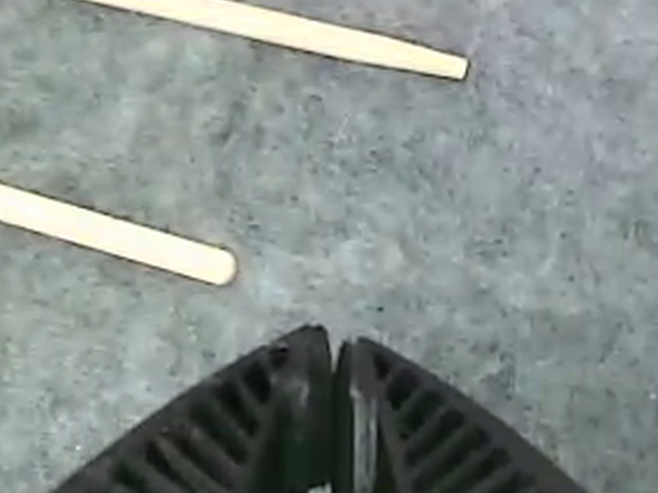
- How far is the spot at pixel (177,5) from me, looking through this camera?
- 0.185 m
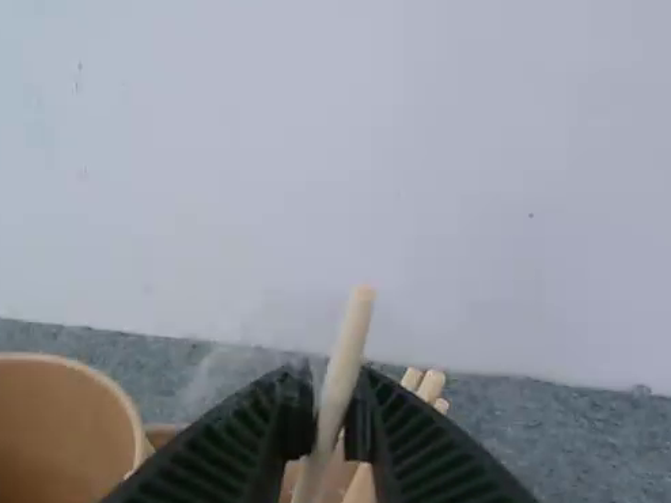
- How far is the spot at pixel (573,311) from me, looking through this camera?
- 0.413 m
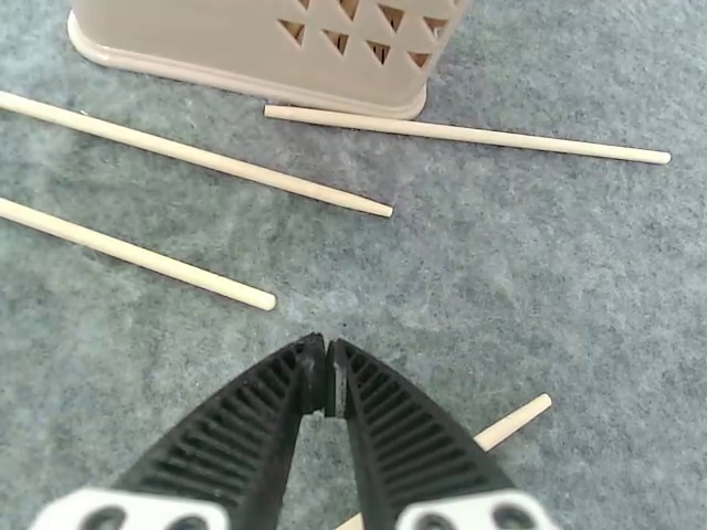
- How far is the spot at pixel (252,200) from me, looking through this camera?
- 0.183 m
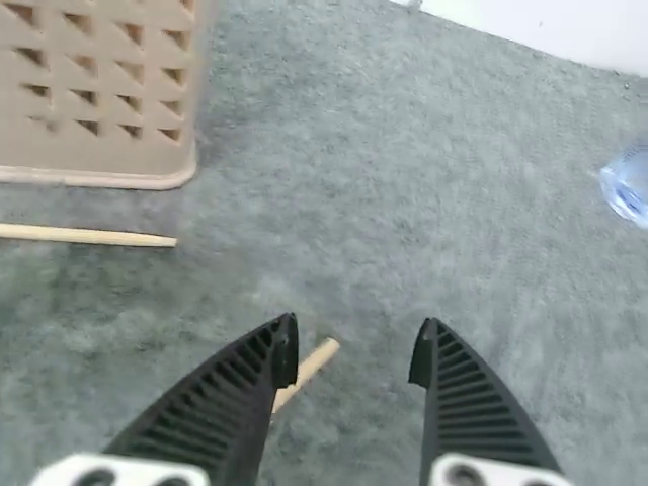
- How far is the spot at pixel (387,138) from me, looking through this camera?
- 0.260 m
